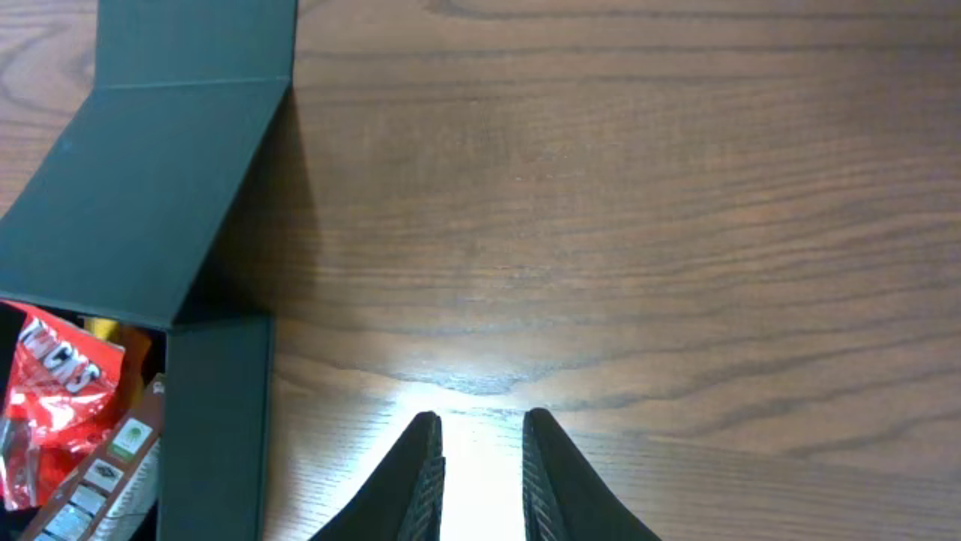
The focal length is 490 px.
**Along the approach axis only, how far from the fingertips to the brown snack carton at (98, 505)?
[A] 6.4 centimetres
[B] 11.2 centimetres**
B

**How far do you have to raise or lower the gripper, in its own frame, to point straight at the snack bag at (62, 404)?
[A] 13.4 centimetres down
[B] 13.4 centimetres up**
A

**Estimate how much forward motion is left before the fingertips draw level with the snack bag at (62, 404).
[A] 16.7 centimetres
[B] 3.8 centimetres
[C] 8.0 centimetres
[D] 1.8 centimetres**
A

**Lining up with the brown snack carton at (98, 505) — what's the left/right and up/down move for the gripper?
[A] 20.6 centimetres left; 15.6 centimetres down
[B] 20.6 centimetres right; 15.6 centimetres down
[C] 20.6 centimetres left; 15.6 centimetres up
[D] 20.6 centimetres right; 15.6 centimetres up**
A

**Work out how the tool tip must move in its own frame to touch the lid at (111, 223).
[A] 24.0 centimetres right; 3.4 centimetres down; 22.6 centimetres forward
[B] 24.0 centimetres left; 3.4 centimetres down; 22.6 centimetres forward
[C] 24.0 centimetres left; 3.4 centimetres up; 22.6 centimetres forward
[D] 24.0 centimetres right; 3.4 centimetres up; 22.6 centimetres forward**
B

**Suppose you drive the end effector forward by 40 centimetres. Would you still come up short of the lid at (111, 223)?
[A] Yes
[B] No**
B

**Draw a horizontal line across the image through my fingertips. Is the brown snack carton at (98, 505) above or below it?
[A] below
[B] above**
A

